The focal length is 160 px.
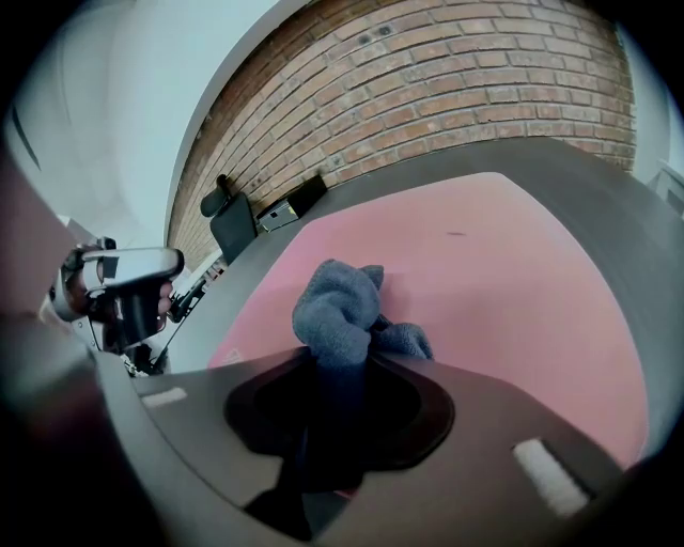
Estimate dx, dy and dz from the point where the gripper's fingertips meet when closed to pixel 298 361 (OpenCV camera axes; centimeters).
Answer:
(-1.5, -0.6, -3.3)

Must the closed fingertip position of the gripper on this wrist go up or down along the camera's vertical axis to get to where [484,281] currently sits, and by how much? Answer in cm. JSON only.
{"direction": "up", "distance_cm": 4.3}

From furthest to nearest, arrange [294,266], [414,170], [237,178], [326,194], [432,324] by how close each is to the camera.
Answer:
[237,178]
[326,194]
[414,170]
[294,266]
[432,324]

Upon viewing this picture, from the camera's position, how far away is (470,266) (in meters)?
0.121

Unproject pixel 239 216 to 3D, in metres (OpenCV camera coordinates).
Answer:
(-0.574, -0.297, 0.793)

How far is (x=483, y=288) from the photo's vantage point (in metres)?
0.102

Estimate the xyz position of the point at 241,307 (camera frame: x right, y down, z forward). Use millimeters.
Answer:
(-193, 72, 274)

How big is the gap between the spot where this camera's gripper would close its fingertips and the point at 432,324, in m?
0.075

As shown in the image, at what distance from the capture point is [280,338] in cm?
16.9

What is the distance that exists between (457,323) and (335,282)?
0.093 meters

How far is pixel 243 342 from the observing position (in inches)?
7.66

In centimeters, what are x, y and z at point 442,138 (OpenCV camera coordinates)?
(33.2, -43.2, 39.2)

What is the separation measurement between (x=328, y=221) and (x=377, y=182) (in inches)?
8.12

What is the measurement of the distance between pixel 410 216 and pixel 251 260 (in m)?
0.451

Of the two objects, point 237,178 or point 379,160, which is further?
point 237,178

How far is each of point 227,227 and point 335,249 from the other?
994 millimetres

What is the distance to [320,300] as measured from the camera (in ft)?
0.343

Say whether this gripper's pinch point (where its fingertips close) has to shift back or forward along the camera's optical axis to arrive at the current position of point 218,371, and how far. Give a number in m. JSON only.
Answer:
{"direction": "back", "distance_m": 0.055}

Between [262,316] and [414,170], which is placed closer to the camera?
[262,316]

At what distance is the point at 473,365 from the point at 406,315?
61mm

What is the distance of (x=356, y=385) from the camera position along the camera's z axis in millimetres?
78

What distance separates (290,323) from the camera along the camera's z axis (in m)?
0.180

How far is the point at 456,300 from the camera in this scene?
109 millimetres

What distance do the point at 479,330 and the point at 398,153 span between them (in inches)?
24.08

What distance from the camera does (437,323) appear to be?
10.5 centimetres

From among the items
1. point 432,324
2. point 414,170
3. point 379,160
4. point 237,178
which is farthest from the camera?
point 237,178

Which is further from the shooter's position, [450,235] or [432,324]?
[450,235]
